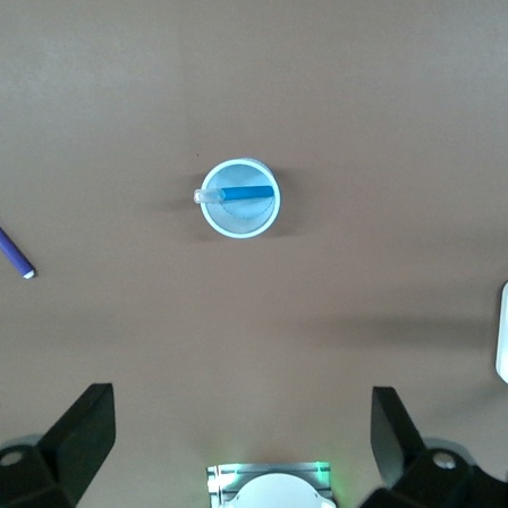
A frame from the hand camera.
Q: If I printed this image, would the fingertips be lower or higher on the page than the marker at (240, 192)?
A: Lower
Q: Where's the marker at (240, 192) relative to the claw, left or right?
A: Left
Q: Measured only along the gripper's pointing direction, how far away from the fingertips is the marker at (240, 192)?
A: 15 in
